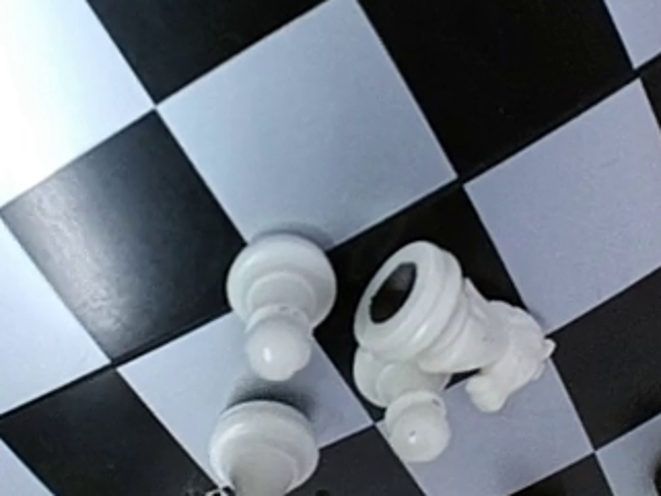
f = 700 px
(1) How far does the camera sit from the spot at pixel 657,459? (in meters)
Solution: 0.129 meters
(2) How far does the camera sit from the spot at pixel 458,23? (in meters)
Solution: 0.091 meters
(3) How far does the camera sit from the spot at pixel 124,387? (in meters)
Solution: 0.114 meters
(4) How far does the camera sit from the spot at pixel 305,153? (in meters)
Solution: 0.098 meters
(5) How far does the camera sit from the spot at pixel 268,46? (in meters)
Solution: 0.091 meters
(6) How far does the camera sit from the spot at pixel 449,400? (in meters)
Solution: 0.118 meters
